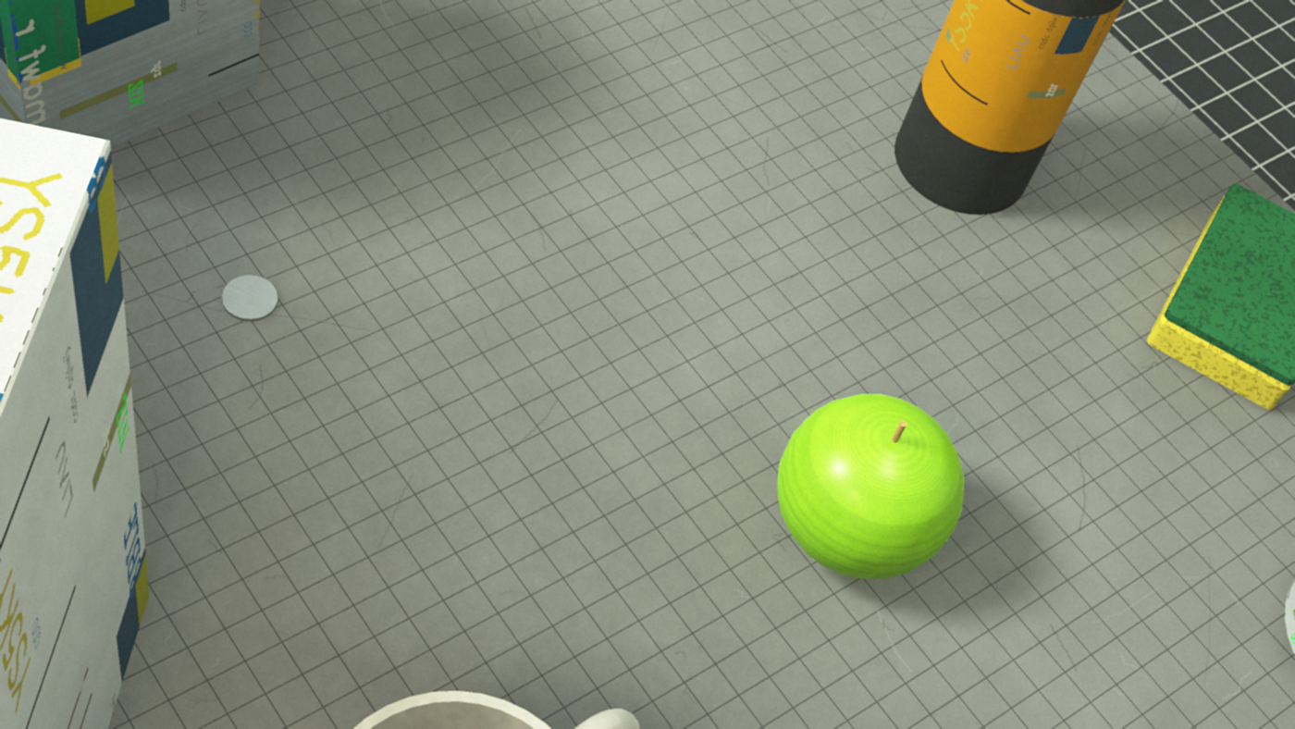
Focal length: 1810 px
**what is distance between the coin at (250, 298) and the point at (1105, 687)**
342 mm

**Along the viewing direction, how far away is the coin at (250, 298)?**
675 mm

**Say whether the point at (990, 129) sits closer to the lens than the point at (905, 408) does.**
no

